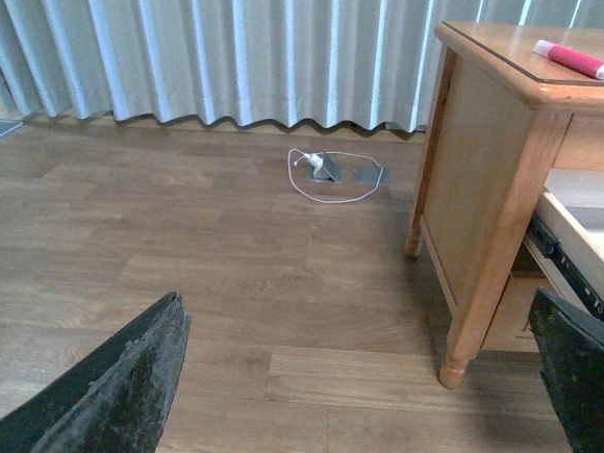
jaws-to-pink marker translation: right by 26.3 cm, up by 0.0 cm, forward by 35.0 cm
